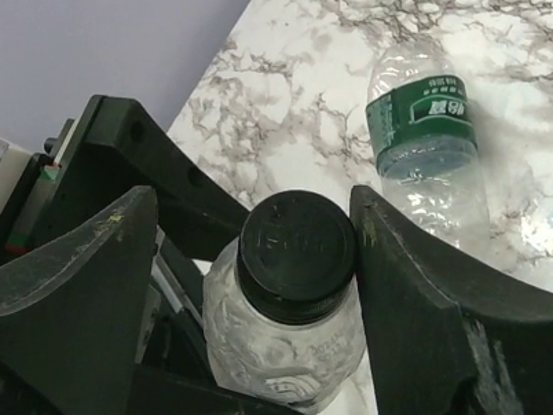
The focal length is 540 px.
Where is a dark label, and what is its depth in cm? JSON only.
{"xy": [429, 106], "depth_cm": 37.8}
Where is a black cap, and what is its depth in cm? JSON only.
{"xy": [295, 257], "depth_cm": 13.0}
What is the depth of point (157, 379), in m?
0.18
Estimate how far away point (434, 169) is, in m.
0.36
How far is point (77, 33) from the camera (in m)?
0.68
